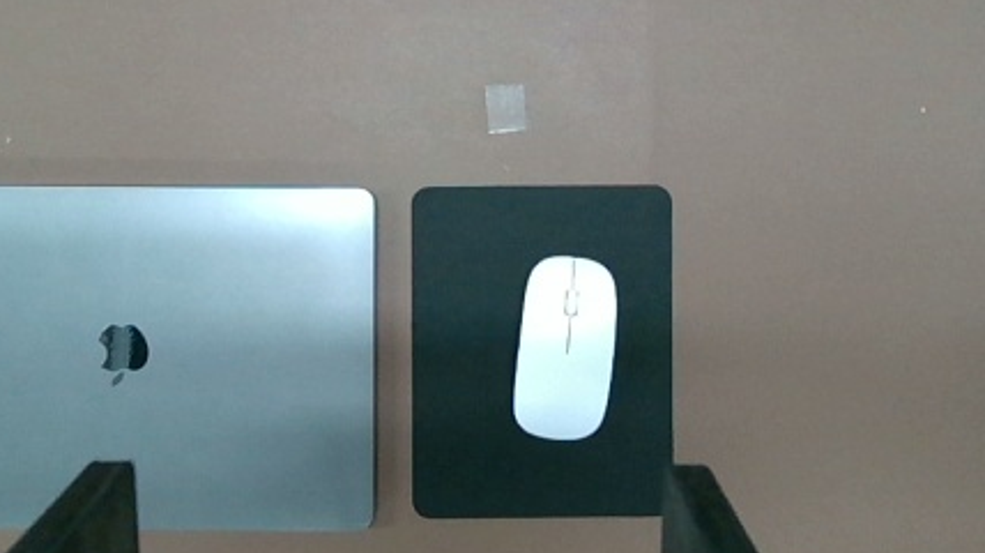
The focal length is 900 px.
tool tip to the mouse at <567, 339> (millimetres)	404
